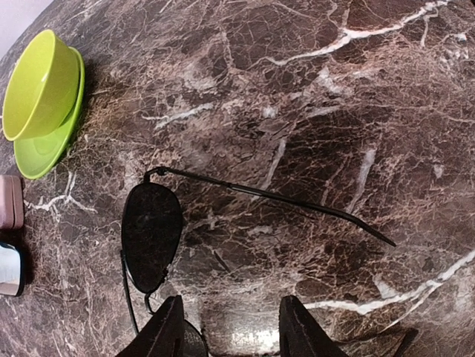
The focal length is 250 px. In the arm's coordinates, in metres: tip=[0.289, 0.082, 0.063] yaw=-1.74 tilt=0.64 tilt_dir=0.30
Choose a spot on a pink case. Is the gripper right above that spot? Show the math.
Pink case: pixel (12, 216)
Going straight down, the gripper lands at: (261, 275)
Offset right in the image ≈ -0.291 m
Offset up in the image ≈ 0.024 m
Image right, in the arm's axes = (cos(yaw), sin(yaw)) = (cos(-1.74), sin(-1.74)) = (-0.168, -0.986)
Image up, in the arm's axes = (-sin(yaw), cos(yaw)) = (0.986, -0.168)
Move = offset right · image right + offset up · image up = -0.291 · (-0.168, -0.986) + 0.024 · (0.986, -0.168) = (0.073, 0.283) m
Goal = tip + move = (0.289, 0.082) + (0.073, 0.283) = (0.362, 0.365) m
Distance to move = √(0.073² + 0.283²) = 0.292 m
Lined up (within 0.02 m)? 0.292 ≥ 0.02, so no
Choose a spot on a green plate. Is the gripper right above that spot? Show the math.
Green plate: pixel (37, 155)
Going straight down, the gripper lands at: (261, 275)
Offset right in the image ≈ -0.244 m
Offset up in the image ≈ 0.094 m
Image right, in the arm's axes = (cos(yaw), sin(yaw)) = (cos(-1.74), sin(-1.74)) = (-0.168, -0.986)
Image up, in the arm's axes = (-sin(yaw), cos(yaw)) = (0.986, -0.168)
Move = offset right · image right + offset up · image up = -0.244 · (-0.168, -0.986) + 0.094 · (0.986, -0.168) = (0.134, 0.225) m
Goal = tip + move = (0.289, 0.082) + (0.134, 0.225) = (0.423, 0.307) m
Distance to move = √(0.134² + 0.225²) = 0.262 m
Lined up (within 0.02 m)? 0.262 ≥ 0.02, so no
